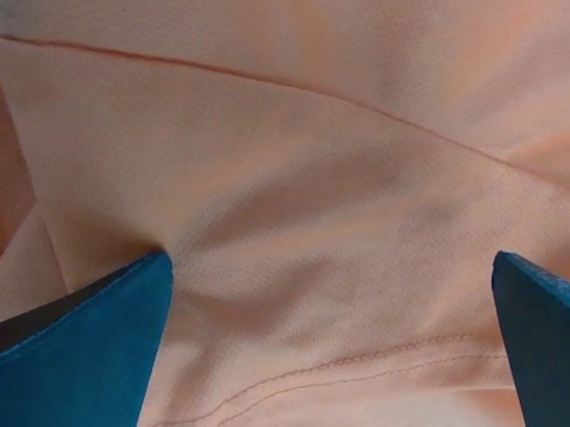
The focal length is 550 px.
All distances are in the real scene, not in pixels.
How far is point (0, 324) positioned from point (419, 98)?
0.112m

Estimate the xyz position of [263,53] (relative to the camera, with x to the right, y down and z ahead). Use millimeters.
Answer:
(-5, -40, 137)

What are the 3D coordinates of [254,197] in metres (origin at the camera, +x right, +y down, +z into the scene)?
(-0.008, -0.004, 0.152)

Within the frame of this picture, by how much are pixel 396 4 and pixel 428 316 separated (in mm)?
102

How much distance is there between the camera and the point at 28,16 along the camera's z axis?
123mm

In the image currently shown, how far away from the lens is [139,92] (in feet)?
0.431

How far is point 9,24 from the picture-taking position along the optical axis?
123mm

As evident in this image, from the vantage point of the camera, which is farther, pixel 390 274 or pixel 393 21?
pixel 390 274

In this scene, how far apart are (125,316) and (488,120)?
113 mm

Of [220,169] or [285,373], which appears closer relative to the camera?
[220,169]

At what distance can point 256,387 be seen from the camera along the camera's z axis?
174 mm

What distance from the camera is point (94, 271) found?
152 millimetres

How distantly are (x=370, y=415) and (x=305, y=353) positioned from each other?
0.046 m

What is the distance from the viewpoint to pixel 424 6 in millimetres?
135

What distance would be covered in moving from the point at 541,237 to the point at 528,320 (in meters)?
0.076

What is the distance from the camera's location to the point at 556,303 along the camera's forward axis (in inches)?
4.03

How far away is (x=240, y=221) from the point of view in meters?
0.154

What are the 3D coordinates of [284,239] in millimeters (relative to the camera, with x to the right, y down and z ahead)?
(0, 7, 160)

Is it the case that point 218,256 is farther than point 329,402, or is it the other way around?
point 329,402

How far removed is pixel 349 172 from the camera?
156 mm

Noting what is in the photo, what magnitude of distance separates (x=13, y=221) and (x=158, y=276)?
3.8 centimetres
